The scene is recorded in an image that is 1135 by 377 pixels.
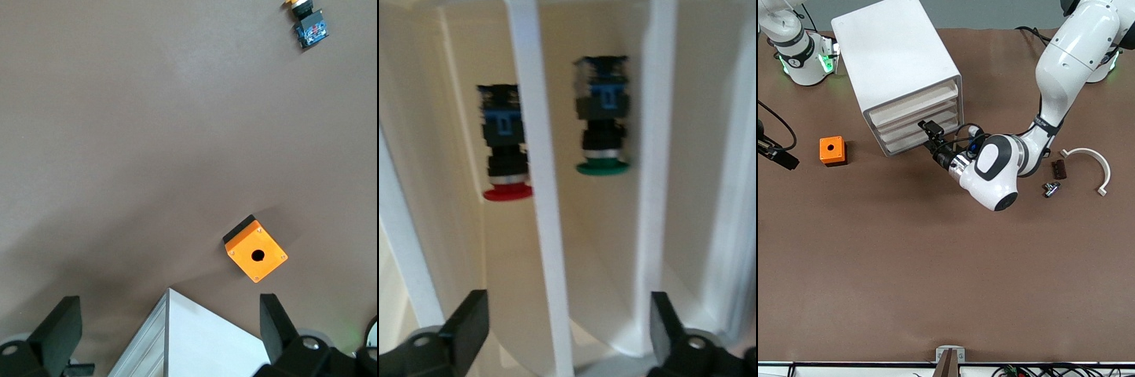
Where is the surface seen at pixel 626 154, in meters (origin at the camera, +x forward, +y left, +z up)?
(0.229, -0.042, 0.024)

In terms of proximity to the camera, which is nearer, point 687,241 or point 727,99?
point 727,99

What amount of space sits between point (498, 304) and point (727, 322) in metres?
0.205

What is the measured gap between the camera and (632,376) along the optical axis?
0.247 m

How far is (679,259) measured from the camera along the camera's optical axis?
30.3cm

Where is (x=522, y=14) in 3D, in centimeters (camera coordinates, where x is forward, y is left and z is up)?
(13.5, 1.8, 7.0)

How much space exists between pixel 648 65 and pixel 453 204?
0.176m

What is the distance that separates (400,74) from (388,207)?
0.073 meters

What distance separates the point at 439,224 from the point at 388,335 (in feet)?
0.445

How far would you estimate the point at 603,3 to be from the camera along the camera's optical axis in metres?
0.207

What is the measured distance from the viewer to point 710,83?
0.222 meters

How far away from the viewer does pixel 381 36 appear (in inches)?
5.89

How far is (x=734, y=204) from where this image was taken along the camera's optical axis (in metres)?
0.228

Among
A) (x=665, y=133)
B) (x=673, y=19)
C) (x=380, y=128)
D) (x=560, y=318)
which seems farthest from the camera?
(x=560, y=318)

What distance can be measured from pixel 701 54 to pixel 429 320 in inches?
8.98

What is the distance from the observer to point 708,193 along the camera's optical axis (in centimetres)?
25.3

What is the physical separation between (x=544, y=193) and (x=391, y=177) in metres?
0.068

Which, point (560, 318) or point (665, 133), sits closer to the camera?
point (665, 133)

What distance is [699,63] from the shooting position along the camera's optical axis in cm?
22.3

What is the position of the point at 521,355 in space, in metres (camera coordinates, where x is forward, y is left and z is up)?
(0.266, 0.036, -0.133)

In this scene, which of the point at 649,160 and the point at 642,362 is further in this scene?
the point at 642,362

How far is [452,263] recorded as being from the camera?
0.209 metres

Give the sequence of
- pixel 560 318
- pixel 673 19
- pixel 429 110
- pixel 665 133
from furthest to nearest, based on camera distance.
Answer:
1. pixel 429 110
2. pixel 560 318
3. pixel 665 133
4. pixel 673 19
